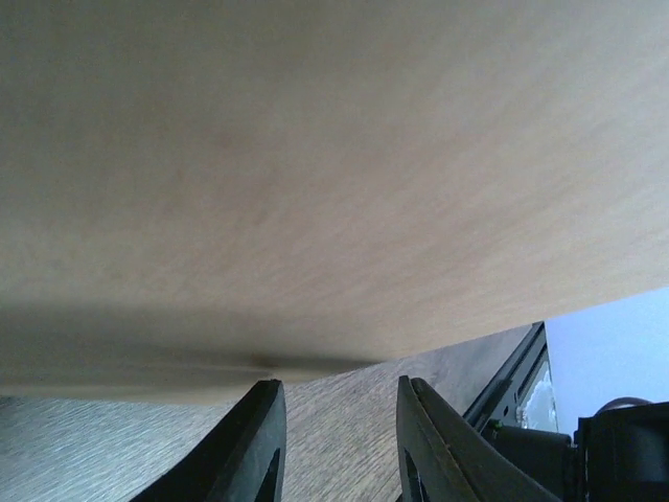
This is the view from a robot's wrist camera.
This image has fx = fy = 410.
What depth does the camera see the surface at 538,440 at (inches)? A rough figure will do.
12 inches.

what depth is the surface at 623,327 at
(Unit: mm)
536 millimeters.

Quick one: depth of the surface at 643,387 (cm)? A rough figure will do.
53 centimeters.

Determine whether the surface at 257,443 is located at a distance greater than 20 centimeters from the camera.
Nope.

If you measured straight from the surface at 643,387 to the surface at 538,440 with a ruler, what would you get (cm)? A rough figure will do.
34 centimeters.

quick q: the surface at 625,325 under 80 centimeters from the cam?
Yep.

